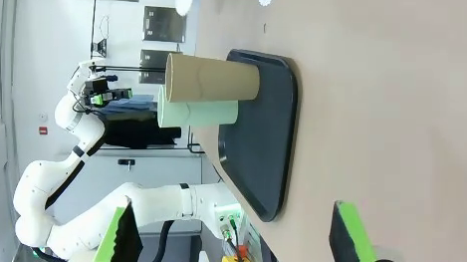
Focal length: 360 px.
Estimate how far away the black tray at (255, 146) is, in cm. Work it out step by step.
True size ≈ 26.1 cm
Edges: (248, 201), (265, 54)
Size in the image = √((265 - 248)² + (201 - 54)²) = 148 px
Distance from the camera = focal length · true size / size in the image = 360 · 26.1 / 148 = 63.5 cm
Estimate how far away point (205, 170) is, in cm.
466.4
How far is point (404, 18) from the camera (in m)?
0.298
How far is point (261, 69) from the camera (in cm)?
61.9
